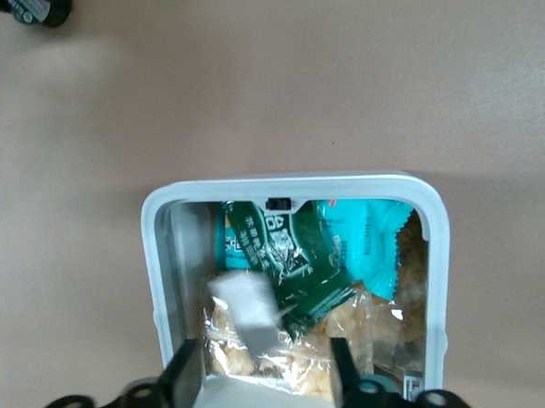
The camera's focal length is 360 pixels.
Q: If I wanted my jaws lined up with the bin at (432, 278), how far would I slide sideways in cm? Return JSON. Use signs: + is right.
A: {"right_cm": 7}
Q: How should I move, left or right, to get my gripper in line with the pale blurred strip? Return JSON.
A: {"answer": "left"}
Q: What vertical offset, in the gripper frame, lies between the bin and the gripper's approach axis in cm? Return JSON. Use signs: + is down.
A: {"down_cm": -4}
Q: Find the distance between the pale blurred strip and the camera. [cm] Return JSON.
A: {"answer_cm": 20}
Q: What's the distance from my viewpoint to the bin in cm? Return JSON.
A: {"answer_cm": 15}
